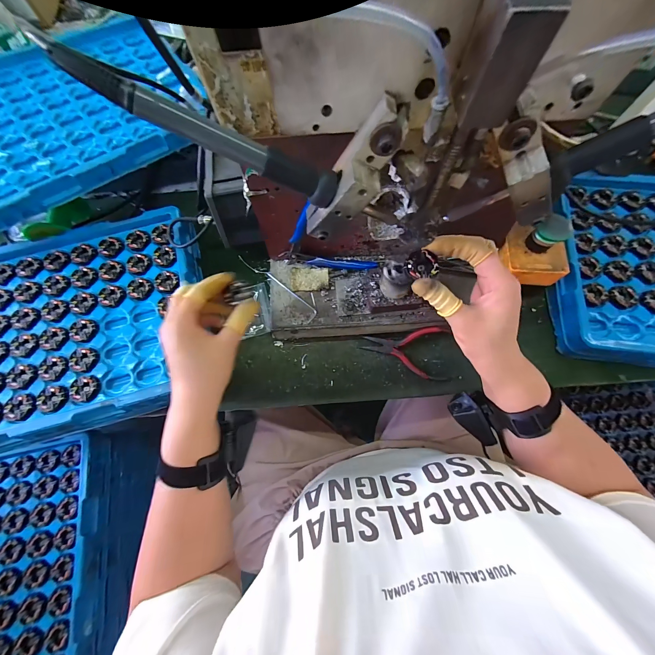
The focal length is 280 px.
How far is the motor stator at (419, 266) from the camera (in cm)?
25.4
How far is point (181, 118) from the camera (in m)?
0.138
